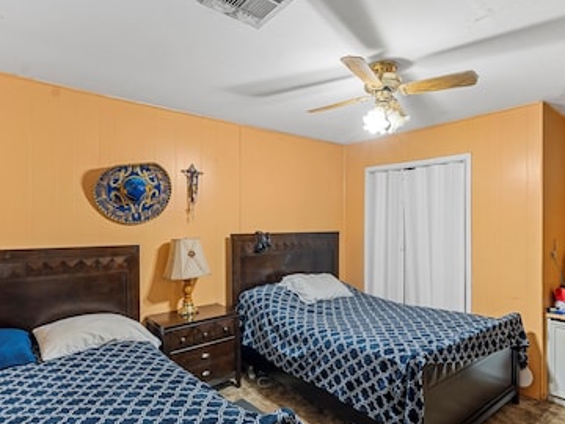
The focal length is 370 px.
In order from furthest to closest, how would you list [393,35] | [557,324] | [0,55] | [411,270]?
[411,270] > [557,324] > [0,55] > [393,35]

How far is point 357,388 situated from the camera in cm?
227

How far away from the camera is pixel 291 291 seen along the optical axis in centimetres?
358

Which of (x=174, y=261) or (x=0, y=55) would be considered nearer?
(x=0, y=55)

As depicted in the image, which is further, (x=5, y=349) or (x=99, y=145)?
(x=99, y=145)

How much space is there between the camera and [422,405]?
1970mm

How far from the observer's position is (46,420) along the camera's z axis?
4.99 feet

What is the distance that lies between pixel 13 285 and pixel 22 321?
244mm

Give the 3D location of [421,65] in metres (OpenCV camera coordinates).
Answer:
(0.84, -0.87, 2.25)

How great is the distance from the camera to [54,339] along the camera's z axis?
7.51ft

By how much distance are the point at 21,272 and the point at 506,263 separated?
12.2 ft

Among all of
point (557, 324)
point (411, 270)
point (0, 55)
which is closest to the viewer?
point (0, 55)

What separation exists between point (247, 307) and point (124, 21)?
93.9 inches

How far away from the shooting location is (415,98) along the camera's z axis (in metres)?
2.95

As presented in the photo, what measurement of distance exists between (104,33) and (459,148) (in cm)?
299

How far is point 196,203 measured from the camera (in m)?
3.45

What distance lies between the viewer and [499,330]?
2.62 meters

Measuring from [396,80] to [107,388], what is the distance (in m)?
2.22

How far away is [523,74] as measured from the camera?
241 centimetres

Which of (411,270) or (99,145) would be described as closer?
(99,145)

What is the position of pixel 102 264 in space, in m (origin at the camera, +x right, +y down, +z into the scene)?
(-1.34, 0.41, 2.87)

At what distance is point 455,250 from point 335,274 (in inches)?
55.3

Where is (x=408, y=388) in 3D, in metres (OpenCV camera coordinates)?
(0.71, 0.99, 2.01)
